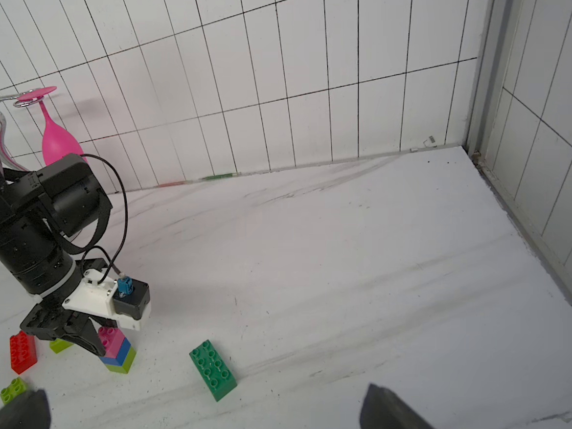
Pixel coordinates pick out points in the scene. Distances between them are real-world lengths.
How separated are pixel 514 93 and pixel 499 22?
10.3 cm

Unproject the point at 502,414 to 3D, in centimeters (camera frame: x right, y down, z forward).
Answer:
(19.8, 17.9, 37.3)

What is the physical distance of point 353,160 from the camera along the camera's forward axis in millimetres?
750

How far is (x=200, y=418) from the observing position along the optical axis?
0.37 meters

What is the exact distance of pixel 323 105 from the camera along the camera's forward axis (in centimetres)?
68.6

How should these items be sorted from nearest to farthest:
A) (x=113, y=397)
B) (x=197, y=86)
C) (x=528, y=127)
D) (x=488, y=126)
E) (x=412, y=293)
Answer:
(x=113, y=397), (x=412, y=293), (x=528, y=127), (x=197, y=86), (x=488, y=126)

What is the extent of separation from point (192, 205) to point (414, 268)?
42.6 cm

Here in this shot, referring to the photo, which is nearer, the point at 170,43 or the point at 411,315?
the point at 411,315

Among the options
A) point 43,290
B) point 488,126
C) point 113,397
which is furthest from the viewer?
point 488,126

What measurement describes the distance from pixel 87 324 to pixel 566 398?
486mm

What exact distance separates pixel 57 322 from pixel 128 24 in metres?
0.53

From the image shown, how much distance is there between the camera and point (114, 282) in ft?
1.14

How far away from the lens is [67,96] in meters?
0.65

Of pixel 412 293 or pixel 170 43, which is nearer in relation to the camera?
pixel 412 293

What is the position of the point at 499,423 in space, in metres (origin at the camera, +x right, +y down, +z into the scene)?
(0.192, 0.184, 0.366)

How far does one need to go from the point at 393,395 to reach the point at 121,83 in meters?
0.73

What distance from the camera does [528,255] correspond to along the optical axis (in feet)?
1.68

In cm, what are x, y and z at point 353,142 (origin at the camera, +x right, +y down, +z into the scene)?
(12.8, -13.7, 73.5)

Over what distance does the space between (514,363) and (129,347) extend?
447 mm

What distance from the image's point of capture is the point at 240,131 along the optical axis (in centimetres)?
71.4

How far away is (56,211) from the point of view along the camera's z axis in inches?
11.62

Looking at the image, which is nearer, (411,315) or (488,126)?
(411,315)

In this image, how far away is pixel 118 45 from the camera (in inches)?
23.57
